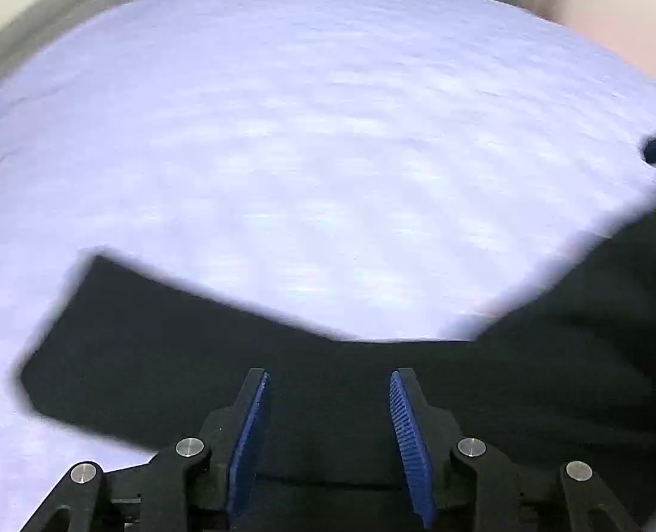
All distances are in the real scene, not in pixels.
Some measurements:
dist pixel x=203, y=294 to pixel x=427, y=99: 35.9 centimeters.
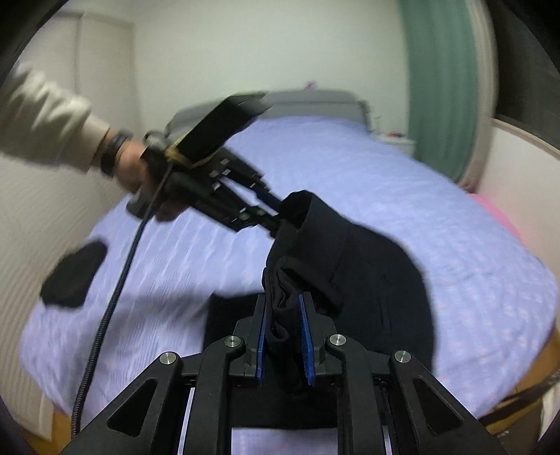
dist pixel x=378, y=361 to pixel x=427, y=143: 229.2 centimeters.
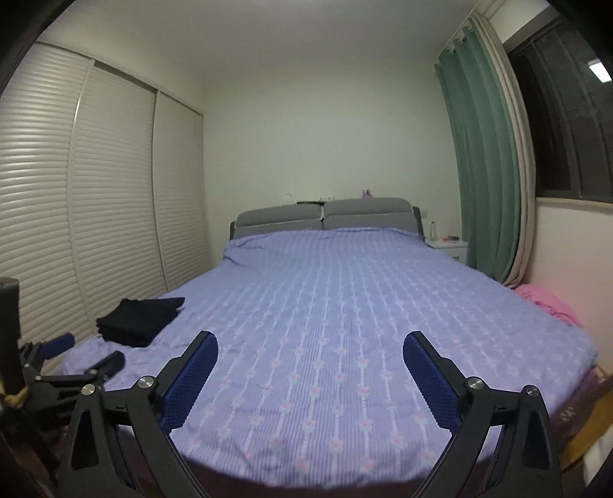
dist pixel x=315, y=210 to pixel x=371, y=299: 153.0 centimeters.
